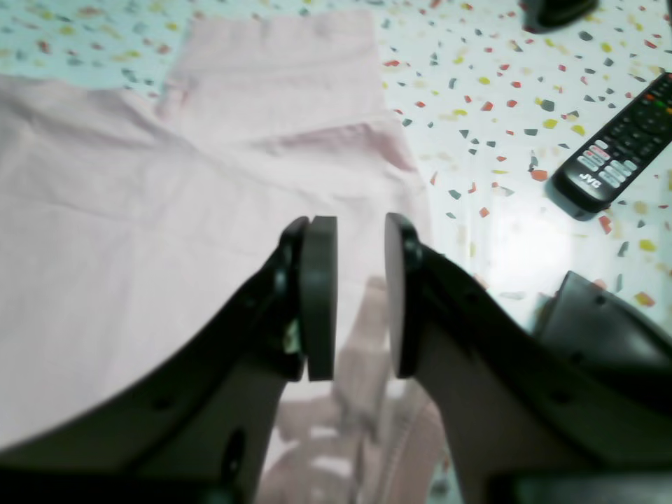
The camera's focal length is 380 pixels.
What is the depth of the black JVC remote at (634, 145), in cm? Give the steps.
Real size ≈ 4.5 cm
Endpoints: (610, 121), (651, 162)
Size in the image = √((651 − 610)² + (162 − 121)²) = 58 px
Depth = focal length × real size ÷ size in the image = 380 × 4.5 ÷ 58 = 29.5 cm
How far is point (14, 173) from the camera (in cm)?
29.2
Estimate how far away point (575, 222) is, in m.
0.293
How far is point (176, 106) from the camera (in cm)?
32.3
